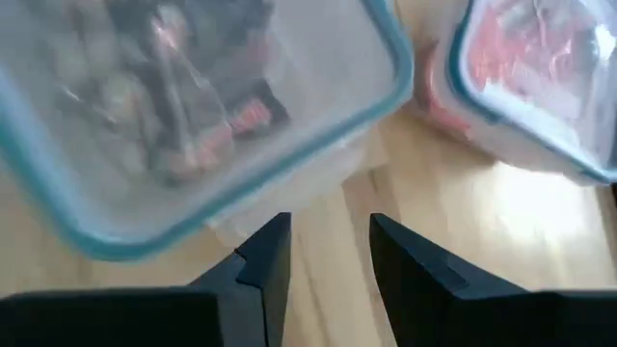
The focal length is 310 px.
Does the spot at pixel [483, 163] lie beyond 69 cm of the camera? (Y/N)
N.
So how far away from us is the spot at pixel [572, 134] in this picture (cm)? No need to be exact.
Around 22 cm.
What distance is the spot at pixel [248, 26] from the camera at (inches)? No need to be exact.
Around 8 in.
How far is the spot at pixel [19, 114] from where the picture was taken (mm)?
Around 167 mm.
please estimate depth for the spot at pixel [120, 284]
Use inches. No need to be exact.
Around 7 in.
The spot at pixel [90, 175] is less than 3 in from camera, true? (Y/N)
N.
